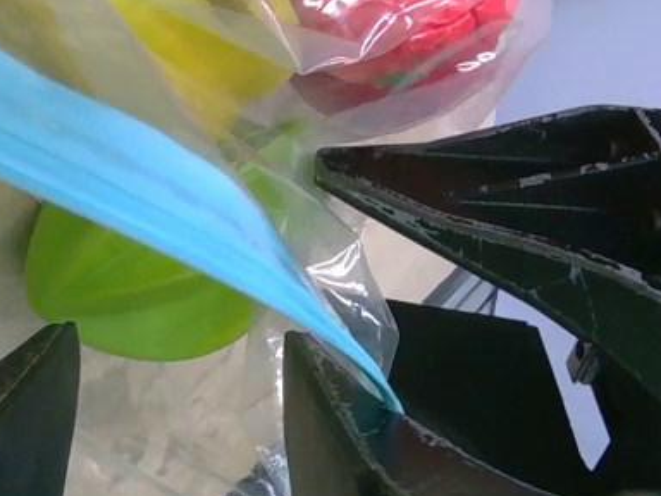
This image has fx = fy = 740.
[request] Would you say the spot at pixel (543, 357) is behind the spot at pixel (463, 235), depth-wise, from the camera's view? Return a boolean.
[reply] True
[request] Where along the depth axis is the spot at pixel (162, 403), counting from the camera? Answer in a sentence.
[reply] By my estimate, the spot at pixel (162, 403) is 10.1 in from the camera.
[request] At what distance from the camera does the spot at pixel (391, 409) appear? Answer in a sentence.
[reply] The spot at pixel (391, 409) has a depth from the camera of 4.2 in.
[request] depth of the spot at pixel (42, 434)
Answer in a sentence.
[reply] By my estimate, the spot at pixel (42, 434) is 4.4 in from the camera.
